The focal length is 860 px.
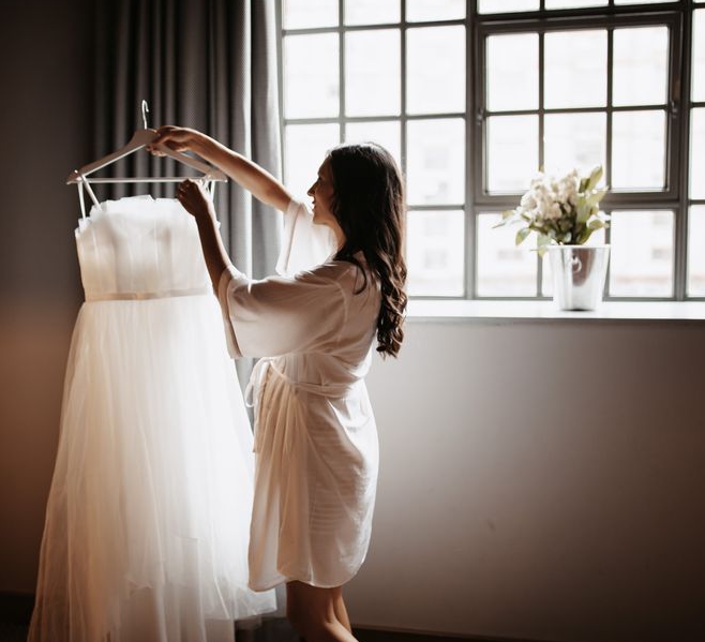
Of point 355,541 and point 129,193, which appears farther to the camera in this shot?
point 129,193

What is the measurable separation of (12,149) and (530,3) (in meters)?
1.66

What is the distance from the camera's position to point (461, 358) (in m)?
2.42

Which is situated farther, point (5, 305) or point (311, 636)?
point (5, 305)

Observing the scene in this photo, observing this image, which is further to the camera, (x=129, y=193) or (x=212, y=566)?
(x=129, y=193)

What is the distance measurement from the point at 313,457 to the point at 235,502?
38 cm

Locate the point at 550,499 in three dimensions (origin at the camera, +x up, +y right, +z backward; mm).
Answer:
(-503, 555, -2405)

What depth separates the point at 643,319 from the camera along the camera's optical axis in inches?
90.0

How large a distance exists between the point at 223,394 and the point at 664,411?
1183 mm

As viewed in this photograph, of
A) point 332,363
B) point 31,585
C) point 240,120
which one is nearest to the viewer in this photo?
point 332,363

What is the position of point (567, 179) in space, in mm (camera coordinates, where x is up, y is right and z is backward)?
(392, 596, -2385)

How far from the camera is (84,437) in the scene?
79.4 inches

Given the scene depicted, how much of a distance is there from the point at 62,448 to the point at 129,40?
1.16 m

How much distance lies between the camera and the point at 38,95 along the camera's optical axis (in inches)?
103

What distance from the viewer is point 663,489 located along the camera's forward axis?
2.34 metres

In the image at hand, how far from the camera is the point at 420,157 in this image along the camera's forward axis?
2748 mm

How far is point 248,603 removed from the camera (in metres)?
2.14

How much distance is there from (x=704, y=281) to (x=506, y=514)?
0.95m

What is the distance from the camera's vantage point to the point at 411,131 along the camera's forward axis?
275 centimetres

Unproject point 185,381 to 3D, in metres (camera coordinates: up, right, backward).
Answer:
(-0.14, -0.40, -2.05)

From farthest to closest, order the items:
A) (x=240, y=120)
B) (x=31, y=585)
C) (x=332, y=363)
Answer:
(x=31, y=585)
(x=240, y=120)
(x=332, y=363)

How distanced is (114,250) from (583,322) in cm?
124

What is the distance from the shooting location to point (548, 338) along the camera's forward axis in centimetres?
236
